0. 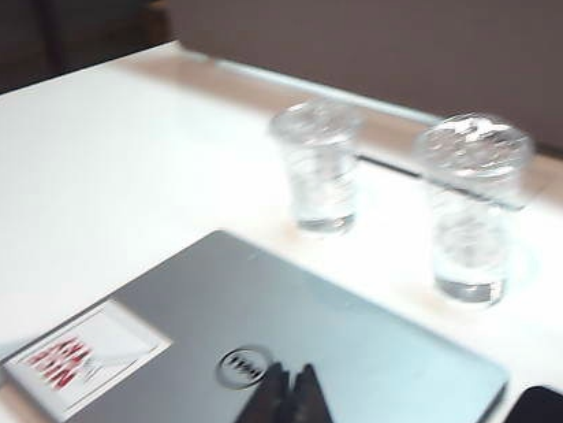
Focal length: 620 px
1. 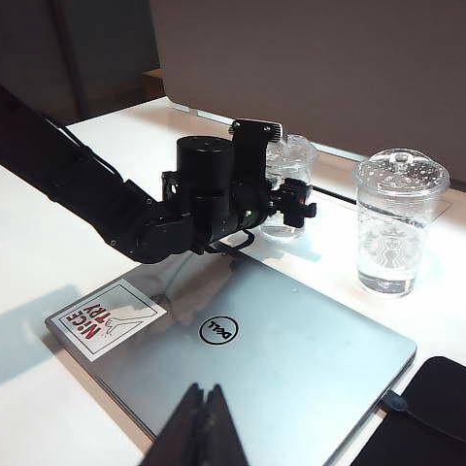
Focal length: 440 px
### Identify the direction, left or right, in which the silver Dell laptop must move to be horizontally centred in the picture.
left

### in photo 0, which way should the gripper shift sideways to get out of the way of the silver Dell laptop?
right

